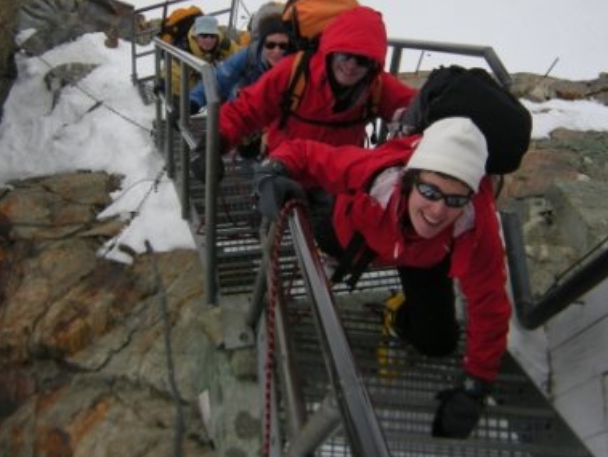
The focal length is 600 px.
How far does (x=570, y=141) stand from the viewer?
5.44 metres

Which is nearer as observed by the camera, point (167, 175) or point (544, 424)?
point (544, 424)

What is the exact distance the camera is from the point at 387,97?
12.0 ft

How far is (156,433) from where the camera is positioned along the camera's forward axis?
11.7 ft

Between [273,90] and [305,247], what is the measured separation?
1.67 metres

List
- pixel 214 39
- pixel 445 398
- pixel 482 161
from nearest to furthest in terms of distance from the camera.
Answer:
pixel 482 161 < pixel 445 398 < pixel 214 39

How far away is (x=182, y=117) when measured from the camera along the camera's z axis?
4.10 m

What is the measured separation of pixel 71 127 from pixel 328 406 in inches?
247

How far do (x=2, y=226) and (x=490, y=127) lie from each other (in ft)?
15.7

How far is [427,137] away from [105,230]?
12.1 ft

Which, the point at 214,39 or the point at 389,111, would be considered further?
the point at 214,39

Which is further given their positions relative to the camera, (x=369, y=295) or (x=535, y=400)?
(x=369, y=295)

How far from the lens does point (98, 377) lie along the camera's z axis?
407cm

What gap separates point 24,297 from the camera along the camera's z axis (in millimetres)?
4710

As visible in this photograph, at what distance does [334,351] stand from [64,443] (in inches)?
117

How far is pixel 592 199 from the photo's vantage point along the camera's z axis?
4378 mm

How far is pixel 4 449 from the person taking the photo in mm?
4117

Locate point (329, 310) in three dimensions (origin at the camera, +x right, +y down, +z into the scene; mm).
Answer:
(70, 229, 1695)

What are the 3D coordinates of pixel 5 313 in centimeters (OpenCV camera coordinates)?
(-240, 68, 467)

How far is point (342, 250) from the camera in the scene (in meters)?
2.95

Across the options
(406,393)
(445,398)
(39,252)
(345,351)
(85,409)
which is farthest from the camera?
(39,252)

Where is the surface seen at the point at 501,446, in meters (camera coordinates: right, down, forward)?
(0.86, 0.95, 2.70)

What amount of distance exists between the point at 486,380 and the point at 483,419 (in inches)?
22.8
